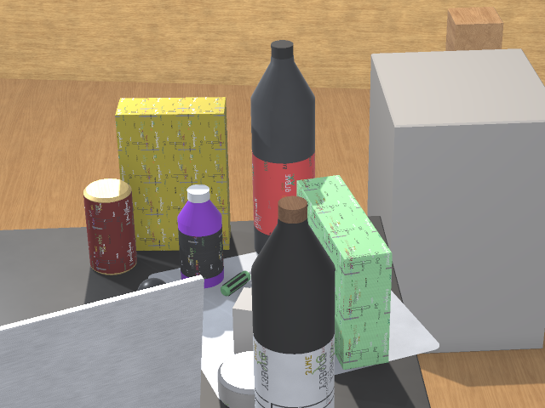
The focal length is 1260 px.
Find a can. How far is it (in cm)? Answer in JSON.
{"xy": [110, 226], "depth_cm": 171.1}
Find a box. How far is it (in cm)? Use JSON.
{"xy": [172, 162], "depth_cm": 174.1}
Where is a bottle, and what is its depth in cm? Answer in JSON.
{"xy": [280, 138], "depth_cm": 168.5}
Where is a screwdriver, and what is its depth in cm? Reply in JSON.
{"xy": [235, 283], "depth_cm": 170.1}
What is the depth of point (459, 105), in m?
2.970
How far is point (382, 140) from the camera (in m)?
3.104
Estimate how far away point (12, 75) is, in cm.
483.1
